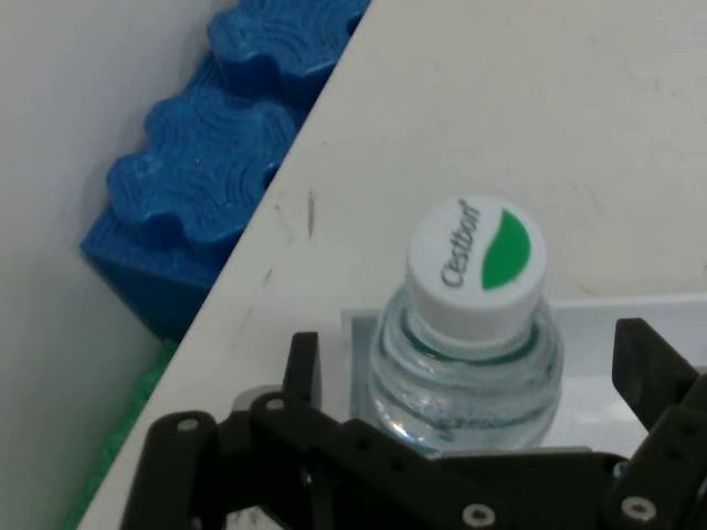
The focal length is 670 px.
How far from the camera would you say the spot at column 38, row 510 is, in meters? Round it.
I'd estimate 0.52 m.
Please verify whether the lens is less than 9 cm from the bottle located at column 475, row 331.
No.
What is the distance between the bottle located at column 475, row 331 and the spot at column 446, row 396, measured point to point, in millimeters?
The distance is about 29 mm.
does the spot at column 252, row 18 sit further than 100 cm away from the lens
No.
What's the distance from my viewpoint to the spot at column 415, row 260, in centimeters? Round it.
The spot at column 415, row 260 sits about 15 cm away.
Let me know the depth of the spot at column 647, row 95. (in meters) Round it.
Estimated at 0.41 m.
